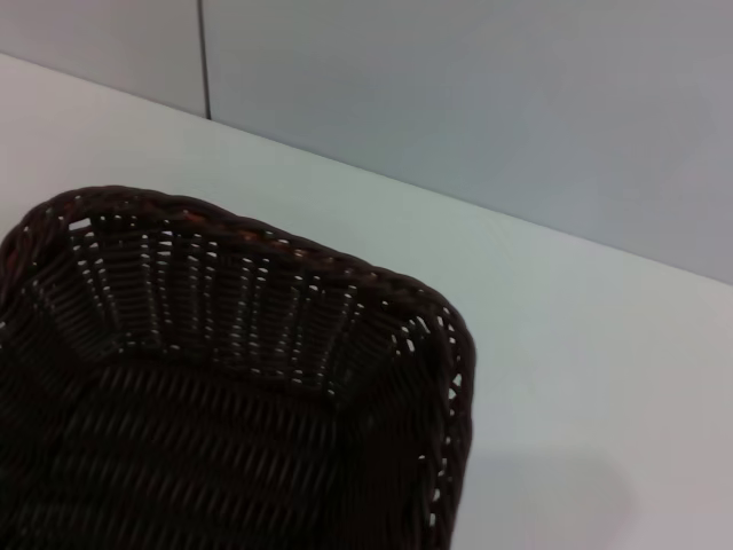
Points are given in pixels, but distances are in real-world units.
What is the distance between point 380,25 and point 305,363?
0.192 meters

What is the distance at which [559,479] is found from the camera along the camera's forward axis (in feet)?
1.214

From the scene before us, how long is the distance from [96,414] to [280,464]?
0.094m

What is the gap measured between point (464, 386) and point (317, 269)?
8.2 centimetres

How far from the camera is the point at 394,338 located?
0.316 meters

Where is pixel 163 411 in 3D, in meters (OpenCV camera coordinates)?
(-0.107, 0.068, 0.352)

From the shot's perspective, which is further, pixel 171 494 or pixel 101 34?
pixel 101 34

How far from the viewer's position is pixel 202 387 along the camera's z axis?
0.363 m

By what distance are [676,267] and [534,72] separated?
17.8 centimetres

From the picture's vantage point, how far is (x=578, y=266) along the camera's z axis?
1.504 feet

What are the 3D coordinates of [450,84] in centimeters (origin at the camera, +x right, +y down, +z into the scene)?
(4.4, -11.2, 40.5)

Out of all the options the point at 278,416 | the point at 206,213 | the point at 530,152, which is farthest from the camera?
the point at 530,152

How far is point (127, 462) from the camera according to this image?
0.335m

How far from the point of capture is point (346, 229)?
44.7cm

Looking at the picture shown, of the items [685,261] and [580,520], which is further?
[685,261]

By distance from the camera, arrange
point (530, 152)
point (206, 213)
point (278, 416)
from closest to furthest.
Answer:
point (206, 213) → point (278, 416) → point (530, 152)

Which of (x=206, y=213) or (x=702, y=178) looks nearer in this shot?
(x=206, y=213)

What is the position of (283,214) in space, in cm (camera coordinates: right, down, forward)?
(-5.9, -4.0, 44.7)

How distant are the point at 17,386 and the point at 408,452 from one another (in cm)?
17.2

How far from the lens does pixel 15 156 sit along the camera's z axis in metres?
0.441

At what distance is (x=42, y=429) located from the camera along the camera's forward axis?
329 mm

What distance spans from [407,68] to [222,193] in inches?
5.60

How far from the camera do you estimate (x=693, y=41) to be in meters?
0.345
